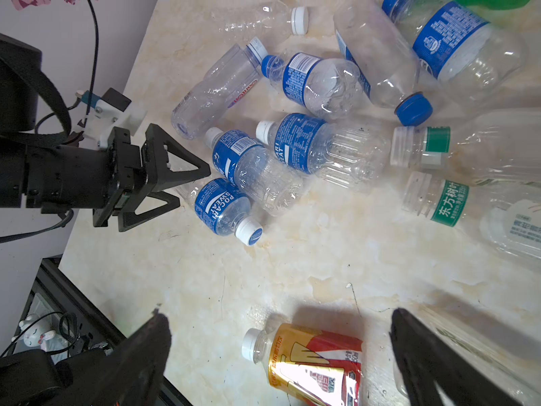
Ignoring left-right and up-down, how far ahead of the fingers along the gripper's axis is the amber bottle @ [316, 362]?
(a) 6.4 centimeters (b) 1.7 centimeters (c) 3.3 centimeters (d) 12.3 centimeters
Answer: a
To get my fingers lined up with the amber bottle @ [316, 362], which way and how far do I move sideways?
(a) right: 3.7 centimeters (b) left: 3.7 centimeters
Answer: a
